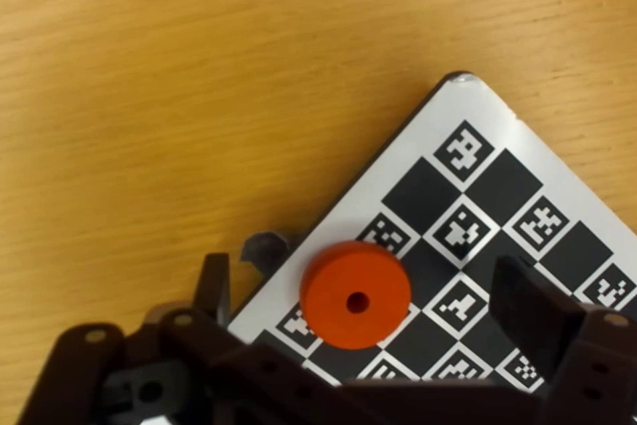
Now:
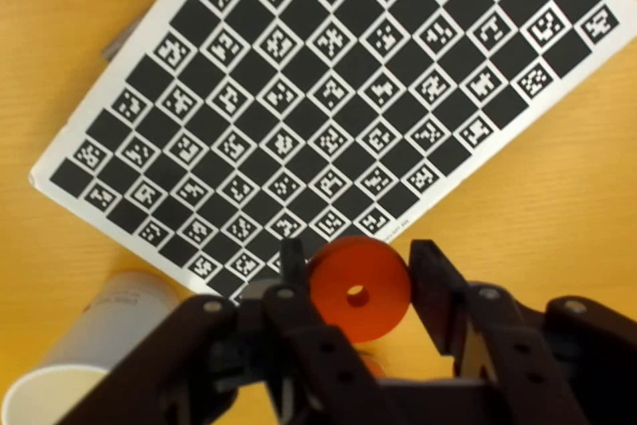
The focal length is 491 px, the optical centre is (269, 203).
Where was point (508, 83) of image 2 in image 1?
out of view
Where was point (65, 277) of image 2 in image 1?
out of view
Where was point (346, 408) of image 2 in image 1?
on the gripper
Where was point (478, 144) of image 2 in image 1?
out of view
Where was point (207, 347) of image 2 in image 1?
on the gripper
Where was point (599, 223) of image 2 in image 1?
out of view
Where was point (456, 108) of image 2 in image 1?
out of view
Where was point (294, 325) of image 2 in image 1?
on the gripper
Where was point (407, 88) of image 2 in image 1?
out of view
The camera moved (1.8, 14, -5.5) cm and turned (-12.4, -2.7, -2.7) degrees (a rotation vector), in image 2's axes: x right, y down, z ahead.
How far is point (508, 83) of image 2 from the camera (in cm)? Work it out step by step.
In image 1: out of view, so can't triangulate
Depth ≈ 27.2 cm
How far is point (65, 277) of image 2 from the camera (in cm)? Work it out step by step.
In image 1: out of view, so can't triangulate
Depth ≈ 35.1 cm
